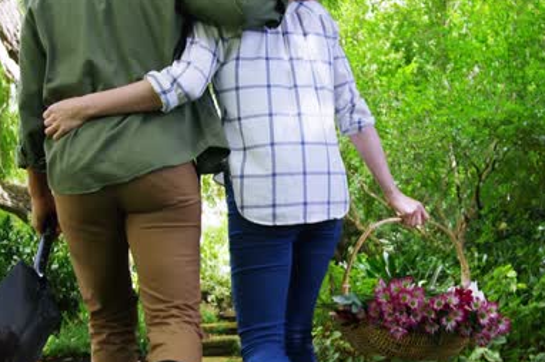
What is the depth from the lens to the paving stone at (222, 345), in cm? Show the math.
Opposite edges: (202, 346), (239, 345)
Real size across the line of sight ≈ 32.5 cm
Size in the image = √((239 − 202)² + (346 − 345)²) = 37 px
Focal length ≈ 900 px
Distance from the camera = focal length × real size / size in the image = 900 × 32.5 / 37 = 790.5 cm
